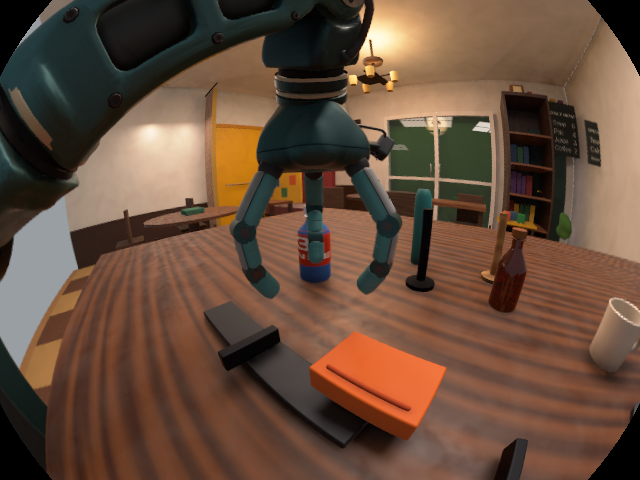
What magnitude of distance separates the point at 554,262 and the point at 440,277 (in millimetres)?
460

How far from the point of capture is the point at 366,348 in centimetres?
16.0

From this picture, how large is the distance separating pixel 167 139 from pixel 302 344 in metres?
4.530

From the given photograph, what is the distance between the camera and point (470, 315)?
0.838 ft

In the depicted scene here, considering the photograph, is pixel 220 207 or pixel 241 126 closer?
pixel 220 207

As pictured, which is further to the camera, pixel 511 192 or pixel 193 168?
pixel 193 168

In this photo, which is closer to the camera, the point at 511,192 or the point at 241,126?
the point at 511,192

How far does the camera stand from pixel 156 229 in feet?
10.755

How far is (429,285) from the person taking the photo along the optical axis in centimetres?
34.2

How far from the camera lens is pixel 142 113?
2554 mm

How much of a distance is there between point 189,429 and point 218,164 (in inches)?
176.60

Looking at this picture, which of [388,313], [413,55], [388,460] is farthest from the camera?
[413,55]

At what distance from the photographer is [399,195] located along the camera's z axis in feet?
6.137

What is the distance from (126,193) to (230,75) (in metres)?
2.891

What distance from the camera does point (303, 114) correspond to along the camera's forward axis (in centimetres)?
13.7

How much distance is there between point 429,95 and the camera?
11.079 feet

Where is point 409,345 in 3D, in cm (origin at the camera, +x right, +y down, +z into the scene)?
(10.6, 12.5, 22.1)

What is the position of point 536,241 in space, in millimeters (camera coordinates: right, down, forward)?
(889, 6, 572)

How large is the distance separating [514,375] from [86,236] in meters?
4.773

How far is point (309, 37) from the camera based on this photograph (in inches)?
3.67

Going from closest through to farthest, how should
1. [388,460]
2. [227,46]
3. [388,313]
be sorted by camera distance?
1. [227,46]
2. [388,460]
3. [388,313]

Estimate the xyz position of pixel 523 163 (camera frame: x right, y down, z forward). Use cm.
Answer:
(321.0, -120.7, 218.7)

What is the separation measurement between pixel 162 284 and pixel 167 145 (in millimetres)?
4199
